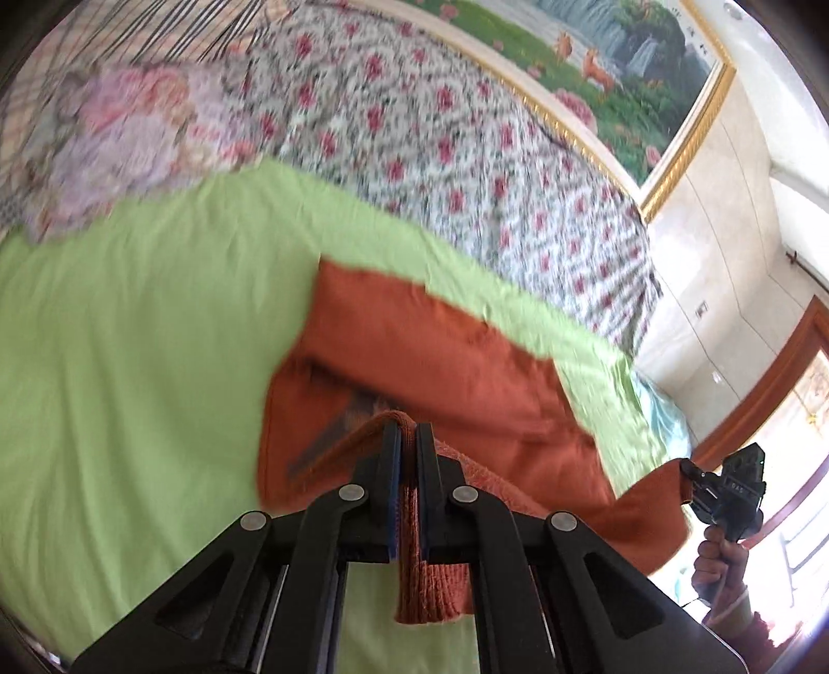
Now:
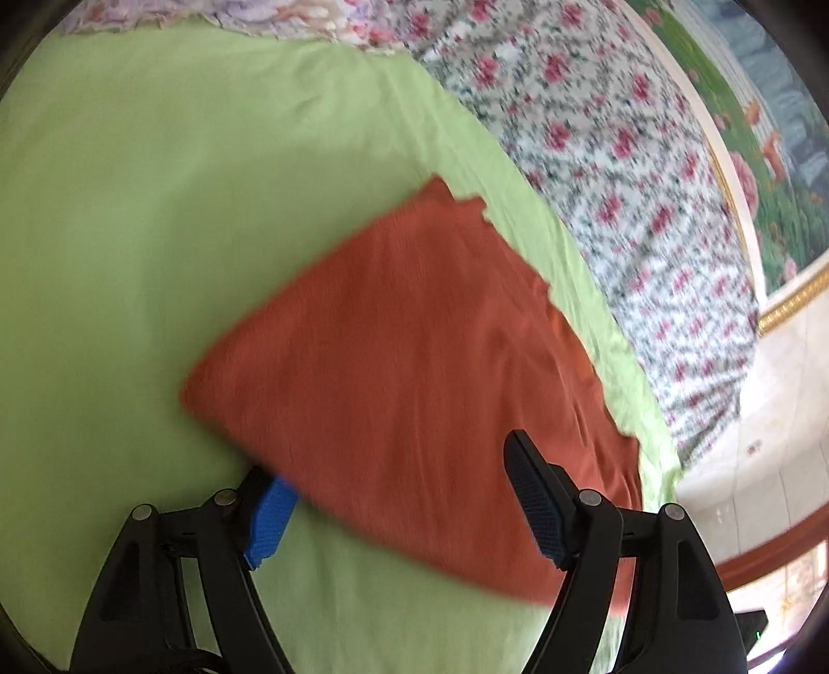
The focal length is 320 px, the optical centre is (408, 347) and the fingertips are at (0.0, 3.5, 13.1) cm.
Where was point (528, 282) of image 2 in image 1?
[408, 290]
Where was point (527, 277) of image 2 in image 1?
[406, 287]
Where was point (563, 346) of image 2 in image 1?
[449, 319]
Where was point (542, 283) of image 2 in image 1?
[417, 286]
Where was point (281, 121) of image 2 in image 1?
[227, 272]
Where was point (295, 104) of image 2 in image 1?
[225, 254]
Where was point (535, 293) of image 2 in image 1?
[415, 294]
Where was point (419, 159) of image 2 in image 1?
[309, 246]
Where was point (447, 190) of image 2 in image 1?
[335, 263]
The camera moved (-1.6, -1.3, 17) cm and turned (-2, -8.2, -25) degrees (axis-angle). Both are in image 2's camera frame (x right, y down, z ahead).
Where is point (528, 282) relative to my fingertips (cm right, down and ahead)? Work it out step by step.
Match in image 1: (408, 290)
Lens distortion: too large to triangulate
Depth by eye ≈ 30.6 cm
Right of the camera ≈ 12.3 cm
Down from the camera ≈ -6.6 cm
From the fingertips = (right, down, depth) - fingertips = (12.3, -6.6, 30.6) - (0.0, 3.5, 13.1) = (12.3, -10.1, 17.5) cm
Is that point where the fingertips would close? no
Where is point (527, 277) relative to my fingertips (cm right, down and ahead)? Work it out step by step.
Match in image 1: (406, 287)
Lens distortion: too large to triangulate
Depth by eye ≈ 30.8 cm
Right of the camera ≈ 12.2 cm
Down from the camera ≈ -7.2 cm
From the fingertips = (right, down, depth) - fingertips = (12.2, -7.2, 30.8) - (0.0, 3.5, 13.1) = (12.2, -10.7, 17.7) cm
Is that point where the fingertips would close? no
